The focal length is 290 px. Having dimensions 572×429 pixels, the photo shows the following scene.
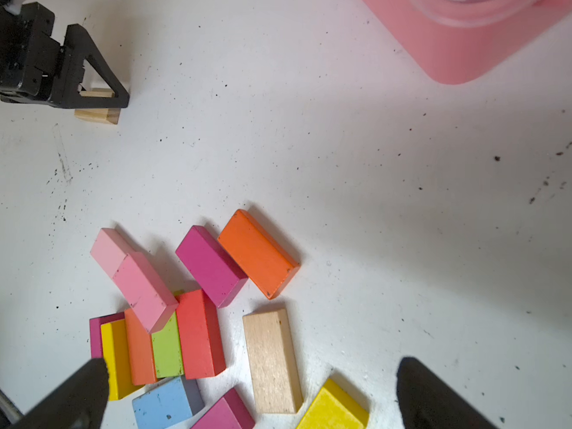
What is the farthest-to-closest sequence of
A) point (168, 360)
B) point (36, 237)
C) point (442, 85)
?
point (36, 237)
point (168, 360)
point (442, 85)

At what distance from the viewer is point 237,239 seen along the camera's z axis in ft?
0.708

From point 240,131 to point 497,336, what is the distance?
209 mm

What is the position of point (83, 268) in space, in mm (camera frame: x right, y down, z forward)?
(-219, 55, 289)

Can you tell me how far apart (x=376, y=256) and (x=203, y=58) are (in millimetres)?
221

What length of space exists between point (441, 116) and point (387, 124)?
3.1cm

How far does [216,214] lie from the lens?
0.241 m

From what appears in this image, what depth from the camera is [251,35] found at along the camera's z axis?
0.249 metres

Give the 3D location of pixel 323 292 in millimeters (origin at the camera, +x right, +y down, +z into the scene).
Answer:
(24, 50, 206)

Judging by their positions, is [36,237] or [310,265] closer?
[310,265]

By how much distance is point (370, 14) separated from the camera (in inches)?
8.52

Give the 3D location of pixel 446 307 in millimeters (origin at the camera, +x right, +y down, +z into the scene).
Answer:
(91, 50, 183)

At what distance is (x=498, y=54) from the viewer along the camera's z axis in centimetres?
17.0

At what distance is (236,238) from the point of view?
21.6 cm

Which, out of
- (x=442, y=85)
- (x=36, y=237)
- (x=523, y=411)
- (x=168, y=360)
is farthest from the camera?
(x=36, y=237)

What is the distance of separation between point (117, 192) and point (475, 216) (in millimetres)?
301

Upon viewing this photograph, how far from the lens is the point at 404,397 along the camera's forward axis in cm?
10.1

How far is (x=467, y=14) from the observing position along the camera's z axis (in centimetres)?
12.9

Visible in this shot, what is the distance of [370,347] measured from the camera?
19.3 centimetres

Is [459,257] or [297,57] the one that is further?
[297,57]

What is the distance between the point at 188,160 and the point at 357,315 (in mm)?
182

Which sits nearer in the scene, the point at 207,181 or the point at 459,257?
the point at 459,257

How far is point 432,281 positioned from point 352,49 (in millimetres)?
156
